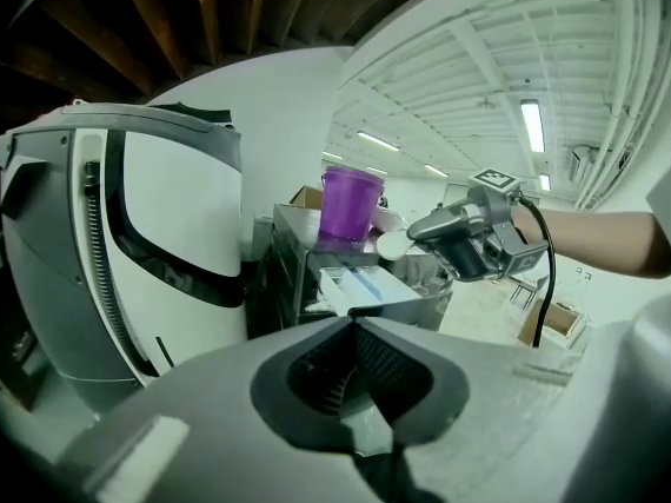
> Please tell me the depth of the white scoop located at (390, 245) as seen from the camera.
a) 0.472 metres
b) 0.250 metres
b)
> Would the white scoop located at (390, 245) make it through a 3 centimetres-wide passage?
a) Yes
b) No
b)
